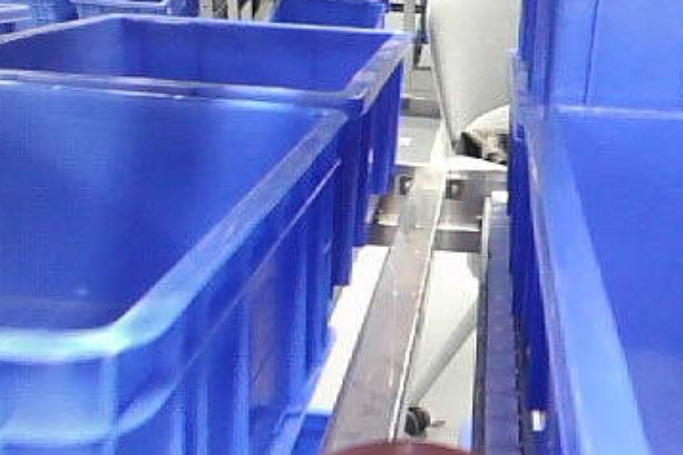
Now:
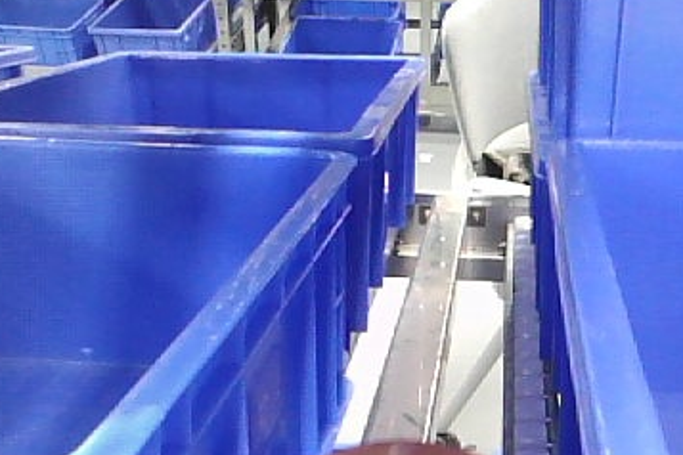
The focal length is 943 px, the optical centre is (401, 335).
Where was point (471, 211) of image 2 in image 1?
[450, 183]
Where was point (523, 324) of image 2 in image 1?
[496, 286]
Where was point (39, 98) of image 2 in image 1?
[36, 52]
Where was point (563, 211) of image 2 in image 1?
[539, 172]
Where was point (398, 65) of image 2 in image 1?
[385, 37]
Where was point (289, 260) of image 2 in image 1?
[288, 197]
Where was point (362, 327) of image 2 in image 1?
[346, 281]
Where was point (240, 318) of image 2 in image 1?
[247, 237]
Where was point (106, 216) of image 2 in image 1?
[105, 163]
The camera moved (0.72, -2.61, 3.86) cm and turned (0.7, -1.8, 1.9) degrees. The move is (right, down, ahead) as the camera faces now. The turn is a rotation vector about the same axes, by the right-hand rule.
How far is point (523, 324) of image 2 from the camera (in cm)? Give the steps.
Same point in image 1: (496, 286)
Lens distortion: small
Without the rotation = (496, 286) rotated by (-0.7, 1.8, -1.9) degrees = (524, 294)
Shift in y = 294 − 324 = -30 px
Pixels from centre = 294 − 335 = -41 px
Depth = (focal length × move down − pixels from centre × move ahead) ÷ shift = (943 × (-2.61) − (-41) × 3.86) ÷ (-30) = (-2461.23 − (-158.26)) ÷ (-30) = -2302.97 ÷ (-30) = 76.8 cm
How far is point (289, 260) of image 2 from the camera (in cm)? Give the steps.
Same point in image 1: (288, 197)
Lens distortion: small
Without the rotation = (288, 197) rotated by (-0.7, 1.8, -1.9) degrees = (314, 212)
Shift in y = 212 − 260 = -48 px
Pixels from centre = 212 − 335 = -123 px
Depth = (focal length × move down − pixels from centre × move ahead) ÷ shift = (943 × (-2.61) − (-123) × 3.86) ÷ (-48) = (-2461.23 − (-474.78)) ÷ (-48) = -1986.45 ÷ (-48) = 41.4 cm
